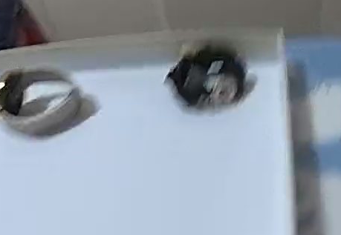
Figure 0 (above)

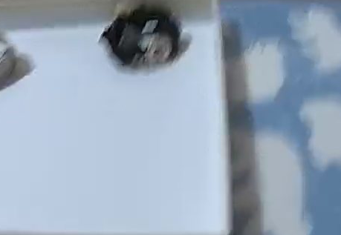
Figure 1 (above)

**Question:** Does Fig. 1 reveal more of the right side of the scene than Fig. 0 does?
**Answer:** yes

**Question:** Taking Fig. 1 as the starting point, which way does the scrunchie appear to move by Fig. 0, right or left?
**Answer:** right

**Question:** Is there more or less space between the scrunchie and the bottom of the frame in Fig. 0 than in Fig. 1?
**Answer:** less

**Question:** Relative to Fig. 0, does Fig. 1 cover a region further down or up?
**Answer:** down

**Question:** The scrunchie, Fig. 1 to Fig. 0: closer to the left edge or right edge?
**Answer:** right edge

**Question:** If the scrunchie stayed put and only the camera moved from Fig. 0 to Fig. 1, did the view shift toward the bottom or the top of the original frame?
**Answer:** the bottom

